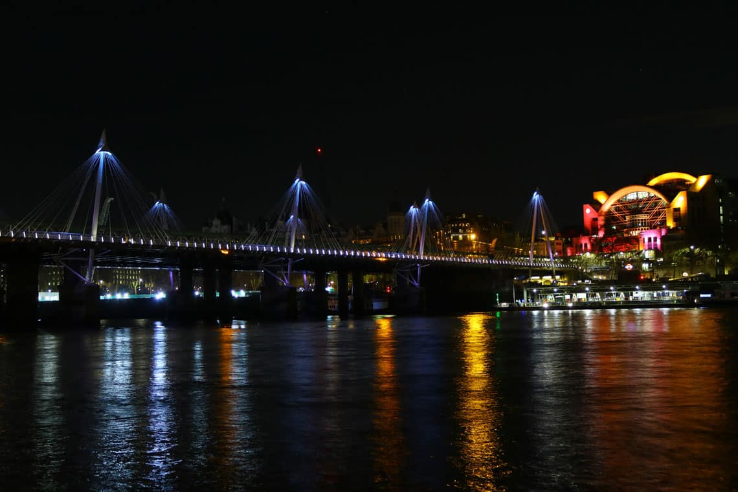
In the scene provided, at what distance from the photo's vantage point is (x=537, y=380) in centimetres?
2684

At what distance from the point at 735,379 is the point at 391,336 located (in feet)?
108

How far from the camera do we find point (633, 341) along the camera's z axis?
4425 cm

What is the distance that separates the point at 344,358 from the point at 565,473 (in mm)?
24754

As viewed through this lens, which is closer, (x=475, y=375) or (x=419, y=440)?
(x=419, y=440)

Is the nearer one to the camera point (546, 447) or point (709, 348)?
point (546, 447)

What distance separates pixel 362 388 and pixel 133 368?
1324 centimetres

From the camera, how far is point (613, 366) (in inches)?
1210

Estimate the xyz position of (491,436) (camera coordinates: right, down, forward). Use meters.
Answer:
(2.61, 4.04, 16.58)

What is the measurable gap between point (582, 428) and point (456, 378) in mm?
10436

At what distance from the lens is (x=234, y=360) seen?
124ft

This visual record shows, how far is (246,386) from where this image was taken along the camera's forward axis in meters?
26.7

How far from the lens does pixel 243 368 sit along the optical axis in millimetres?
33156

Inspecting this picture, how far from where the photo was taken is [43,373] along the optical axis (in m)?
32.0

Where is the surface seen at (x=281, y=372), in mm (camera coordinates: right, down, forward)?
(-3522, 5081, 31266)

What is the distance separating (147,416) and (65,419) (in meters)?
2.02

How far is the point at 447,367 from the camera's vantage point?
31.7m

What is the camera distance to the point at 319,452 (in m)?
15.5

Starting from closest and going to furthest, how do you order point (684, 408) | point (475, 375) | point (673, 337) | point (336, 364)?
point (684, 408)
point (475, 375)
point (336, 364)
point (673, 337)

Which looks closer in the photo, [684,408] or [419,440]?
[419,440]

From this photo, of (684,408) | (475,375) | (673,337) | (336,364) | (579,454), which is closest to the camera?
(579,454)

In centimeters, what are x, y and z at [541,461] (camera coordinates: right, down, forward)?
(315, 393, 1422)

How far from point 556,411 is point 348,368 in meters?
13.9
